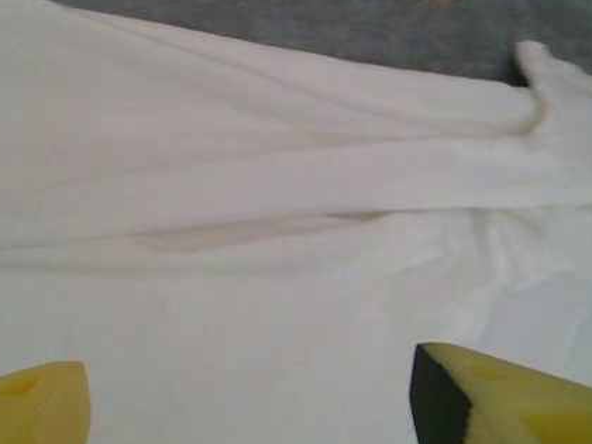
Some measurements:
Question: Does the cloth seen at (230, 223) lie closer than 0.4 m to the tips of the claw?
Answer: yes

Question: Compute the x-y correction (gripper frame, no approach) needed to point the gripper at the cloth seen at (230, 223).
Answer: left by 0.008 m and down by 0.060 m

